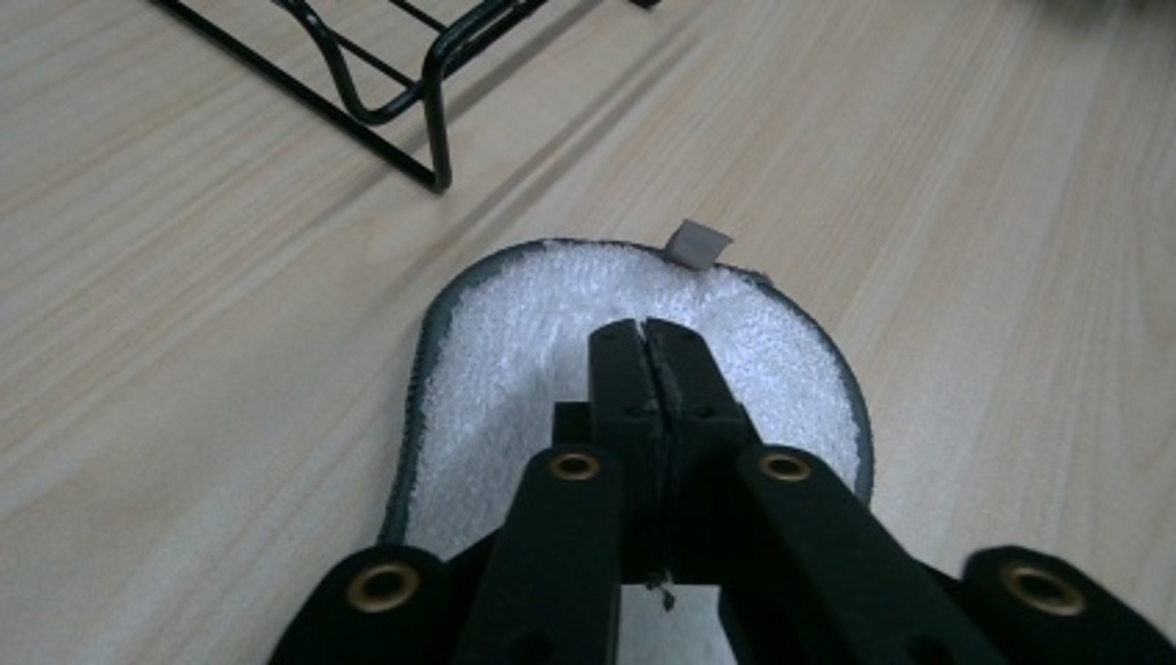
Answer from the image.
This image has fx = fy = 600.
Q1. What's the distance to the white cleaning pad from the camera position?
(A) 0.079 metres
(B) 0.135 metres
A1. B

